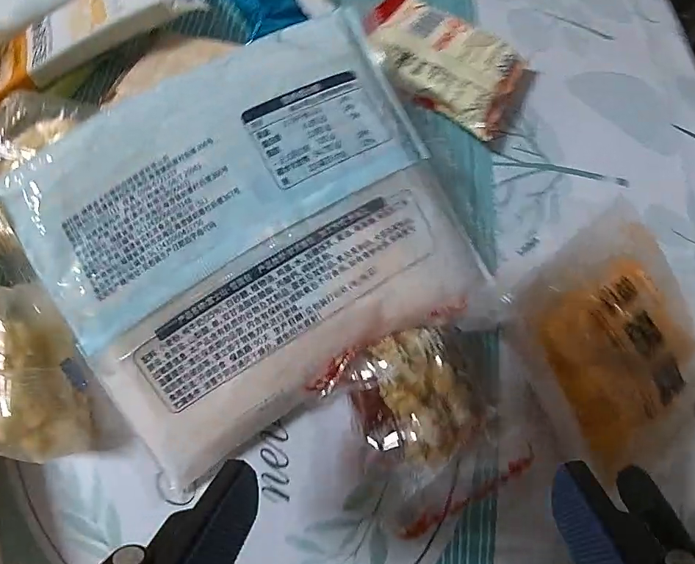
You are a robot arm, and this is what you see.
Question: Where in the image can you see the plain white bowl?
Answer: This photo doesn't show any plain white bowl.

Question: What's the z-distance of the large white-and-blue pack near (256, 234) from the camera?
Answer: The large white-and-blue pack near (256, 234) sits about 138 millimetres away.

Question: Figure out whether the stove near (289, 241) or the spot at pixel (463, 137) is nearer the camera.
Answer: I can't answer that: there isn't a stove in the photo.

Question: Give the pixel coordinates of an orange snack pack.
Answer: (616, 352)

